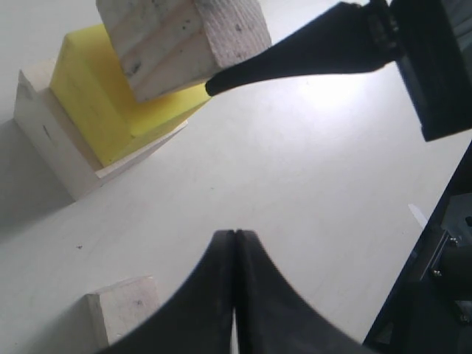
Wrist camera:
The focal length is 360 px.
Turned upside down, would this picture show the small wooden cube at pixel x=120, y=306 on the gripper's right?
Yes.
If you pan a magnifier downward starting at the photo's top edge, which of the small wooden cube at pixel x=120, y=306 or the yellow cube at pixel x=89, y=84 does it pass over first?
The yellow cube.
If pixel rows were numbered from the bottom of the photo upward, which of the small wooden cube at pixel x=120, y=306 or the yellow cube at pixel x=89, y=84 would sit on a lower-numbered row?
The small wooden cube.
